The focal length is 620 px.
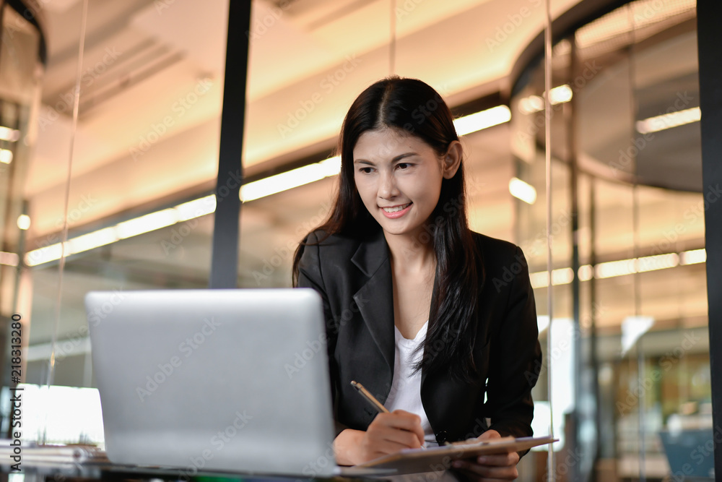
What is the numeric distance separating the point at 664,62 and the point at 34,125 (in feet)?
11.1

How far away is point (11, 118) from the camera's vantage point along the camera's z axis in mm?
3371

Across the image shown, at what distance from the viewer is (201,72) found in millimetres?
3256

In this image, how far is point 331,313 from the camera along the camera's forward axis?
1459 millimetres

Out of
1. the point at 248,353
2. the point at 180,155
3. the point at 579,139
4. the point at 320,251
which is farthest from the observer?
the point at 579,139

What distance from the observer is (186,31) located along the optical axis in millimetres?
3287

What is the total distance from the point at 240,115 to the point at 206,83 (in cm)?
107

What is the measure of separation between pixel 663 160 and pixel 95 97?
2985 mm

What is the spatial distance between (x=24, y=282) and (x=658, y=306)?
334 cm

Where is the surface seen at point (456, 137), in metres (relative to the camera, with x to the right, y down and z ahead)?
(0.24, -0.26, 1.55)

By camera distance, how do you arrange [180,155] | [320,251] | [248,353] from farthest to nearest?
[180,155], [320,251], [248,353]

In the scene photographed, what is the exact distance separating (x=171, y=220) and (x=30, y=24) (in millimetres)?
1390

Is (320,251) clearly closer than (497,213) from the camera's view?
Yes

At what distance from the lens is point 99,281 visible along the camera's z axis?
315cm

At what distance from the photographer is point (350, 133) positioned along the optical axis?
1504 mm

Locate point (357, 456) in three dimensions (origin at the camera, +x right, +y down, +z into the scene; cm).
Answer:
(-1, 36, 103)

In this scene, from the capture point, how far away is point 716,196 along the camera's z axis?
5.18ft

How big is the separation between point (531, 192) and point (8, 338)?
3259 mm

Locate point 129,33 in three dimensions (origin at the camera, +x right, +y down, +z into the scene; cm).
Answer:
(-125, -112, 334)

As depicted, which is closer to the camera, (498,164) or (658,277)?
(658,277)

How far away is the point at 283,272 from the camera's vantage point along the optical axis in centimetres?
384

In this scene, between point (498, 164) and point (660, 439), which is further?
point (498, 164)

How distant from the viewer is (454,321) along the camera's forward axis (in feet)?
4.50
